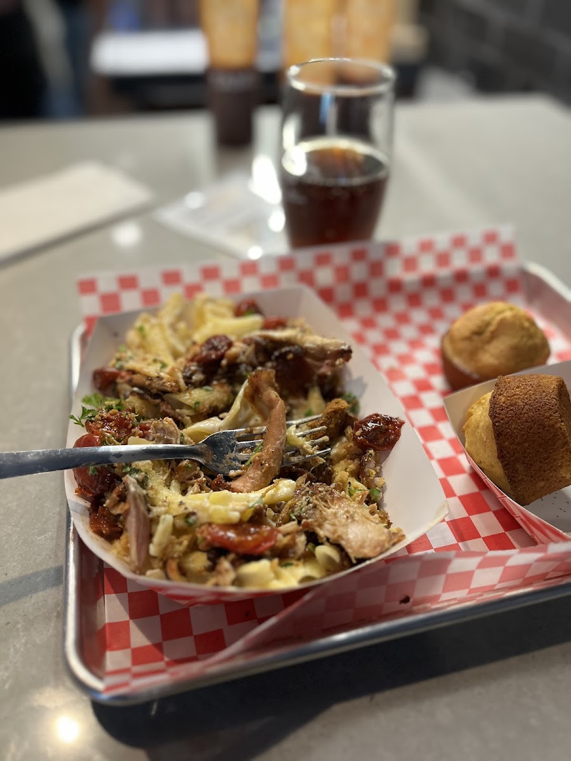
(1) Is the shredded chicken seen at [271, 437] further away from the camera than the cornbread muffin seen at [491, 344]? Write 1 for yes and 0 for no.
Solution: 0
(2) Find the distance between the point at [329, 361] and the camera.
Solution: 45.7 centimetres
(3) Work out whether the roasted cherry tomato seen at [237, 537] or the glass of dark beer seen at [335, 148] is the more distant one.
Solution: the glass of dark beer
(4) Determine whether the point at [453, 356] or the point at [5, 195] is closer to the camera.
Solution: the point at [453, 356]
(5) Who is nearer to the camera, the chopped parsley garnish seen at [96, 403] or the point at [72, 224]?
Solution: the chopped parsley garnish seen at [96, 403]
(6) Tell me how far it is between the glass of dark beer seen at [335, 148] and the cornbread muffin seen at [491, 344].
Solution: 16.5 centimetres
